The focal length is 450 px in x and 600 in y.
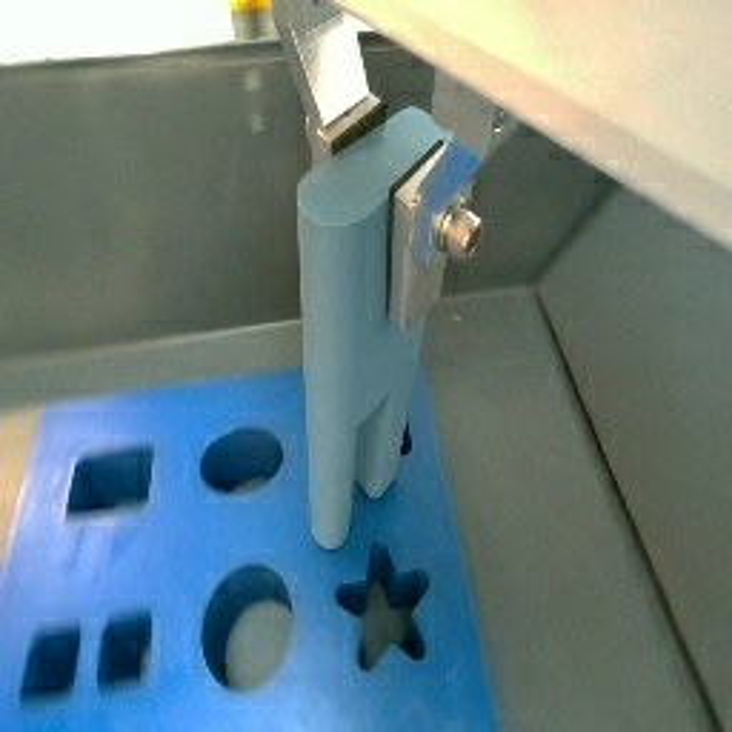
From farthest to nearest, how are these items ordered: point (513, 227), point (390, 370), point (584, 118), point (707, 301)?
point (513, 227)
point (707, 301)
point (390, 370)
point (584, 118)

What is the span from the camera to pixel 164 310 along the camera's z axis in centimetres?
33.8

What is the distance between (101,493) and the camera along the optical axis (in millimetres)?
265

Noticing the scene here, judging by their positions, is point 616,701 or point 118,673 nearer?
point 118,673

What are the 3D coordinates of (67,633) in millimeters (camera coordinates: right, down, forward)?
(-137, 95, 208)

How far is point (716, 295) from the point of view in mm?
271

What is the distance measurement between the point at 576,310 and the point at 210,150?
278 millimetres

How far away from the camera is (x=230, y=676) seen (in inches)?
9.41

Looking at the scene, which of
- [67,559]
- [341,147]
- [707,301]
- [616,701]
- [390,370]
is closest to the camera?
[341,147]

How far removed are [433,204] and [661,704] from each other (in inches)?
10.05

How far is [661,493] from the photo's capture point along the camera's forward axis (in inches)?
10.63

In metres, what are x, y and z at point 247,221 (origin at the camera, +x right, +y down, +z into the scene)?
(-0.078, -0.077, 0.316)

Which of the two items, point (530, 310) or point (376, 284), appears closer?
point (376, 284)

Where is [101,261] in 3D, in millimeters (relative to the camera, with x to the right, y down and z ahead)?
(-180, -55, 311)

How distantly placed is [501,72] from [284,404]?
211 mm

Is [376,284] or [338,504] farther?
[338,504]

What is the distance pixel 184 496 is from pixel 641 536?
0.891 feet

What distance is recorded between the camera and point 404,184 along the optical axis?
0.402 feet

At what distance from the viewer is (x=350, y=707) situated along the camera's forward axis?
0.635 feet

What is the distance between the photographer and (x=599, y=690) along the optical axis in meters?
0.242

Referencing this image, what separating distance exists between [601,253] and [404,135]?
264 mm

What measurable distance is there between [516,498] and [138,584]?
0.225 m

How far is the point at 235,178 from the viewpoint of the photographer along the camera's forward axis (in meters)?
0.301
